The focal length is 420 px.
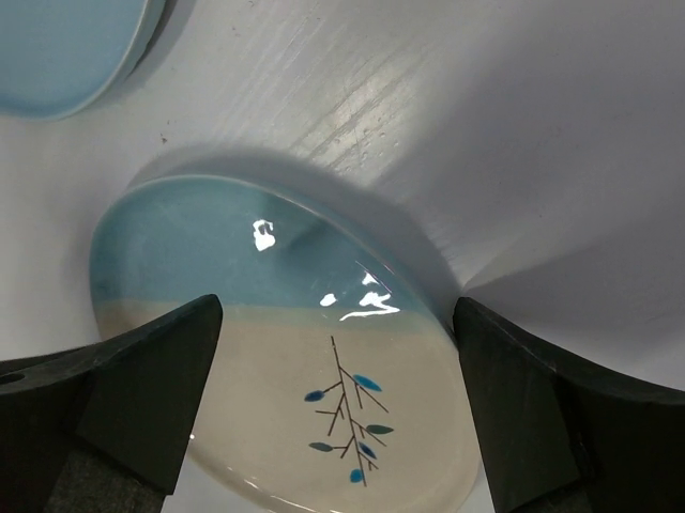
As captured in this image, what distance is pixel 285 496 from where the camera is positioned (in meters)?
0.242

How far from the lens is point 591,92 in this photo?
102 millimetres

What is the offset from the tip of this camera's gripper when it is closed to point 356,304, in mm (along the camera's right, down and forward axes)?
(7, 0, 9)

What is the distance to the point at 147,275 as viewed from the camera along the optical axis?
0.196m

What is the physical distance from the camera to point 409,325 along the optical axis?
6.04 inches

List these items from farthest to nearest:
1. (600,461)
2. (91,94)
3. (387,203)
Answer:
1. (91,94)
2. (387,203)
3. (600,461)

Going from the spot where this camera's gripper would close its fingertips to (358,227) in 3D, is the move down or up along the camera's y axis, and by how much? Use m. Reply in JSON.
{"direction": "up", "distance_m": 0.028}

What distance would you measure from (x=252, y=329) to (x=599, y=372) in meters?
0.140

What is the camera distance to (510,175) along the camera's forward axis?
11.9 cm

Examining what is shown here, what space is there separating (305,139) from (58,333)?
0.788ft

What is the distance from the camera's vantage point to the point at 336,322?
166mm

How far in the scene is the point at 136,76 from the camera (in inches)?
6.08

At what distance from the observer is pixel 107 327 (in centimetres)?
22.2

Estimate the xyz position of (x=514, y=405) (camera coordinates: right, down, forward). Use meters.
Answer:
(0.037, 0.034, 0.094)

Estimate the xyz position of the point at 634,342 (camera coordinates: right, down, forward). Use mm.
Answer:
(86, 27, 126)

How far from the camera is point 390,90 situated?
4.77 inches

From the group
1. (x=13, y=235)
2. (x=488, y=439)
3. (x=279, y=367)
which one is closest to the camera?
(x=488, y=439)

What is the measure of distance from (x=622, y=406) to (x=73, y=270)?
0.260 m

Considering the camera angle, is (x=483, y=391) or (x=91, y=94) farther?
(x=91, y=94)

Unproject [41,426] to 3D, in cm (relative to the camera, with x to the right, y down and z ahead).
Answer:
(-4.8, 2.7, 6.4)

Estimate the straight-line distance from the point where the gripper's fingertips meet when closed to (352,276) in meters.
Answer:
0.013

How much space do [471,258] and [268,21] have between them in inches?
3.77

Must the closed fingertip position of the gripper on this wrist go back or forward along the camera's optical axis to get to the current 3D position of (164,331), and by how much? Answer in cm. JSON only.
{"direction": "back", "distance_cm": 4.3}

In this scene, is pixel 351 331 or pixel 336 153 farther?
pixel 351 331

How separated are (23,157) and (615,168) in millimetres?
250

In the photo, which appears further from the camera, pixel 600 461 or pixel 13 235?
pixel 13 235

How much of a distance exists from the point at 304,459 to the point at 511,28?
209 millimetres
